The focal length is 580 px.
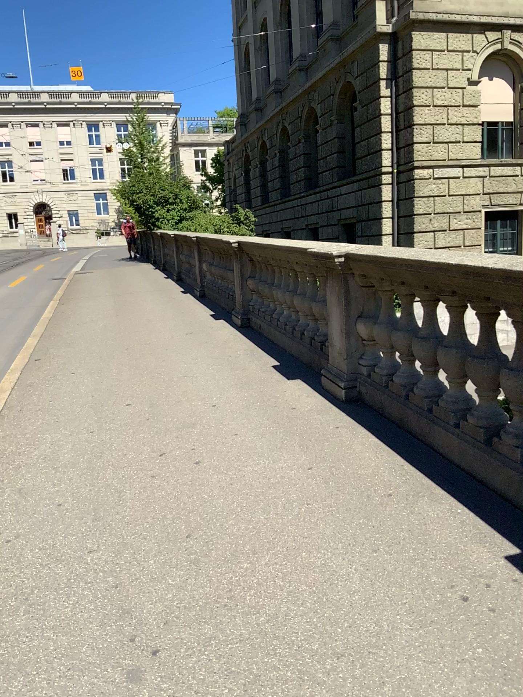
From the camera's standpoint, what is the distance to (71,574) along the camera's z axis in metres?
2.35

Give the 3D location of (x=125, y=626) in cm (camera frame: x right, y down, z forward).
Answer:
(-48, 97, 202)

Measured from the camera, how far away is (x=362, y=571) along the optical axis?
220 cm

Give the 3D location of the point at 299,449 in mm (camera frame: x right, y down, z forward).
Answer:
(216, 600, 3387)

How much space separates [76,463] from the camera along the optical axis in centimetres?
347

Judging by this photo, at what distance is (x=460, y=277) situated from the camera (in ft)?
8.68

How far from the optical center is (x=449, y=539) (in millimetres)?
2357

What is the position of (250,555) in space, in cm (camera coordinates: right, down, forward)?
(-5, 85, 238)

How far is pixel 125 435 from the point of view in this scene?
3826mm

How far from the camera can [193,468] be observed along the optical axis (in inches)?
128

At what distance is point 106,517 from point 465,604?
1.65m

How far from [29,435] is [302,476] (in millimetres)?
2046

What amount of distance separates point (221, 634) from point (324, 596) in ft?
1.30

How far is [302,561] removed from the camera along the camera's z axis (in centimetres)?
231

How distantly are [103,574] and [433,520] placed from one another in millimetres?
1395

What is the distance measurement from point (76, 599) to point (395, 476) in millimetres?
1581

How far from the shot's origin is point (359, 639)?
6.09 feet
